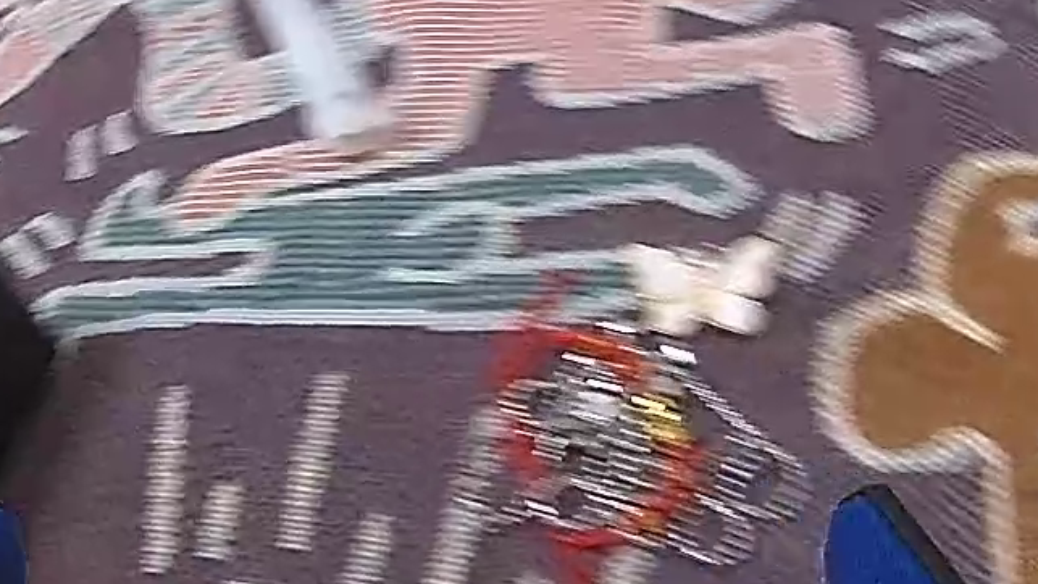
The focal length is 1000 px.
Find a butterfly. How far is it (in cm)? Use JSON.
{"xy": [719, 286], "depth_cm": 25.7}
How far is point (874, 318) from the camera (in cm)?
24.3
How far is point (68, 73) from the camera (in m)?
0.434
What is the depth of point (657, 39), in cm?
34.6
